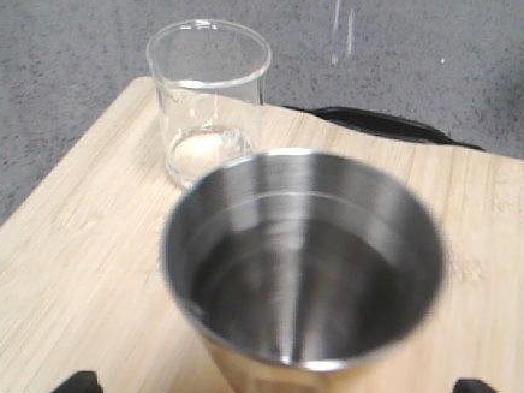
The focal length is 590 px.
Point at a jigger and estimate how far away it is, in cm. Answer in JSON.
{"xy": [302, 258], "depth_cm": 13.6}
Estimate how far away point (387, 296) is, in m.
0.127
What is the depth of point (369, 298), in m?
0.132
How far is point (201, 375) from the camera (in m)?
0.211
